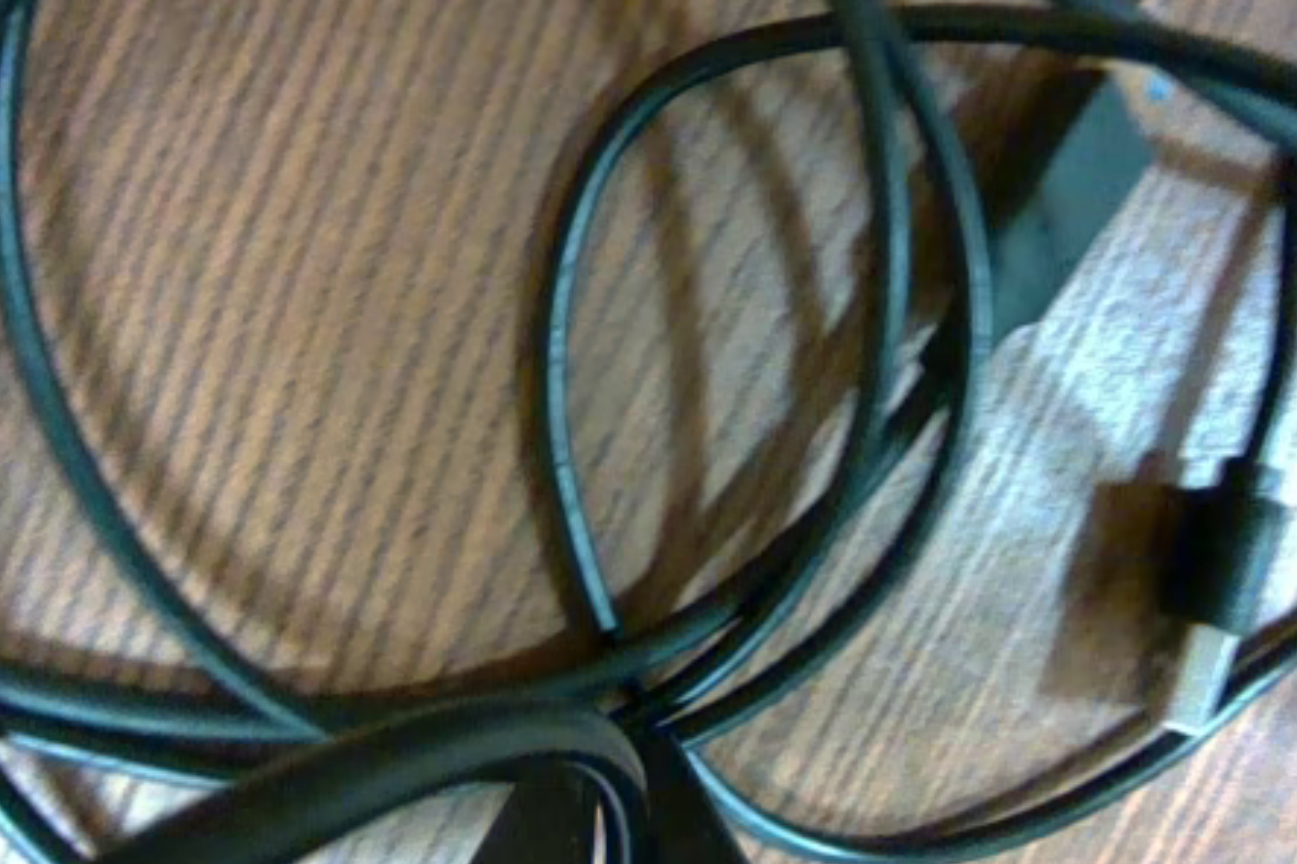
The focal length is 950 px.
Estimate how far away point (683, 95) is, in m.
0.108
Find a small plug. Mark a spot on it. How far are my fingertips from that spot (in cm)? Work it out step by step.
Where the fingertips would meet: pixel (612, 774), depth ~ 9.5 cm
Small plug: pixel (1231, 519), depth ~ 11.5 cm
Ahead = object depth - fingertip depth = 11.5 - 9.5 = 2.0 cm
Right of the fingertips ~ 7.5 cm
Down from the fingertips ~ -2.3 cm
Distance = sqrt(ahead**2 + right**2 + down**2) = sqrt(2.0**2 + 7.5**2 + (-2.3)**2) = 8.1 cm
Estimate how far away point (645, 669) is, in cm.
10.7
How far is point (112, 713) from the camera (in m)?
0.099
